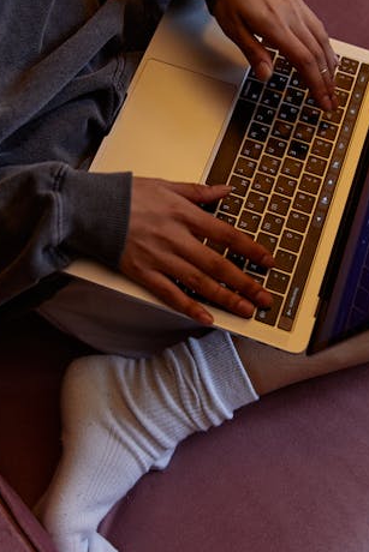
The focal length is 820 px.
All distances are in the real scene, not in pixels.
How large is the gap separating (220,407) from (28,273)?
237 mm

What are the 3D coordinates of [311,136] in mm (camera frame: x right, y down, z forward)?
(129, -142, 819)

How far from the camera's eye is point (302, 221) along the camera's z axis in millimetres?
782

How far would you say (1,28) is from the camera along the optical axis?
0.73m

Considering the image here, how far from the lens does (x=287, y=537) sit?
0.81 metres

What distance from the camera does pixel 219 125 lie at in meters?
0.81

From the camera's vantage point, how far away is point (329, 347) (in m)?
0.77

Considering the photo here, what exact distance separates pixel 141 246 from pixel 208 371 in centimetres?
15

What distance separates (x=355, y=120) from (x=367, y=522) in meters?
0.40

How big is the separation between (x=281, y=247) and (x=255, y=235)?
0.03 m

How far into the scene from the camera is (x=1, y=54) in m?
0.75

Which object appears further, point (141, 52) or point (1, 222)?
point (141, 52)

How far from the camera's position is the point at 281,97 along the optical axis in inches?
32.7

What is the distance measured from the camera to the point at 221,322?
0.73 metres

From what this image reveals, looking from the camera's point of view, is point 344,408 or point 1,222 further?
point 344,408

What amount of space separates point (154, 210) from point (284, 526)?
13.3 inches

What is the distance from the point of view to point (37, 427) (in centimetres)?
84

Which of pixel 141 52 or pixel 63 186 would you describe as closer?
pixel 63 186

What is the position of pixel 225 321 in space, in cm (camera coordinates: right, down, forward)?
(4, 4, 73)

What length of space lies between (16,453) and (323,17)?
2.15 ft

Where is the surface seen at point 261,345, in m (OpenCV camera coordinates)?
(0.07, 0.07, 0.79)
